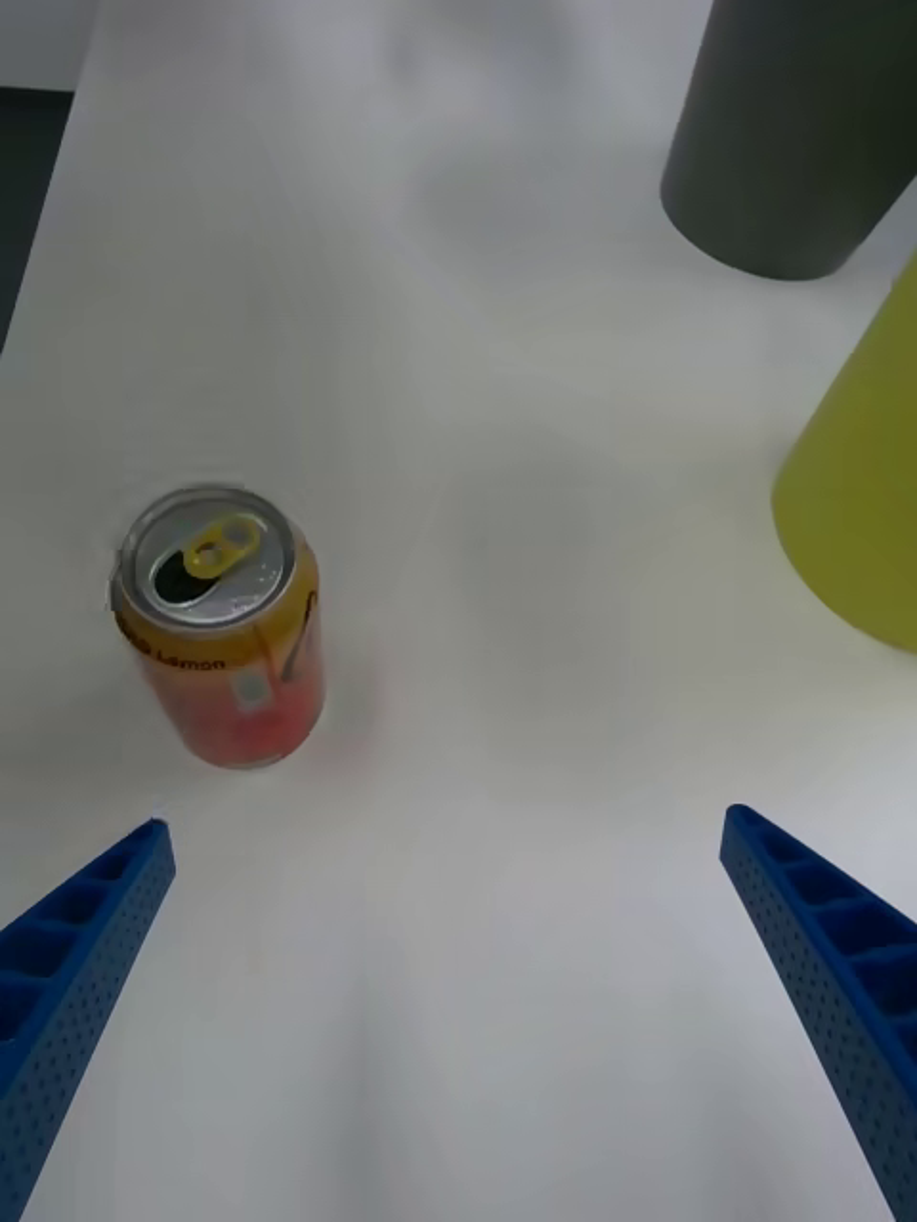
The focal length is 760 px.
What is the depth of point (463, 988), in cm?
29.3
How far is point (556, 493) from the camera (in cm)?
42.7
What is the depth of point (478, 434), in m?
0.44
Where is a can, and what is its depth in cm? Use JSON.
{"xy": [224, 613], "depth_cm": 22.6}
